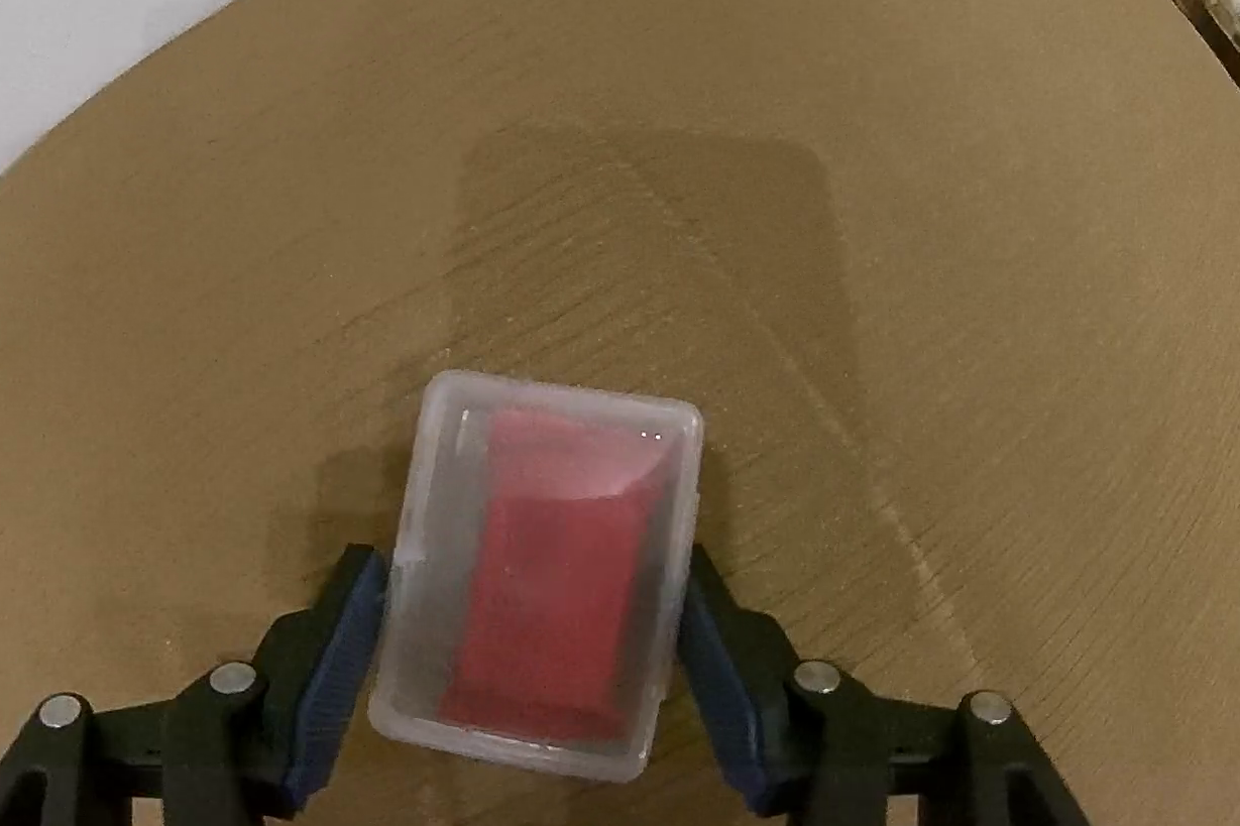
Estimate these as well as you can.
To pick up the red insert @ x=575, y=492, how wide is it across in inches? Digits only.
1.1

